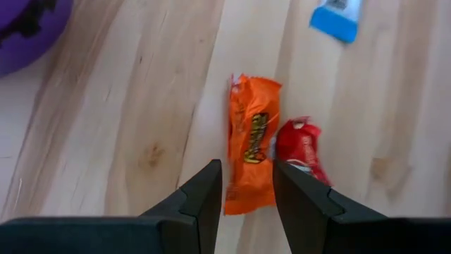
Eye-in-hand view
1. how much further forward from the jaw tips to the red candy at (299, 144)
2.6 cm.
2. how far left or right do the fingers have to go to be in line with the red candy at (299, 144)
Right: 3.2 cm.
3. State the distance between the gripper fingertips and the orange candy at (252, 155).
1.9 cm.
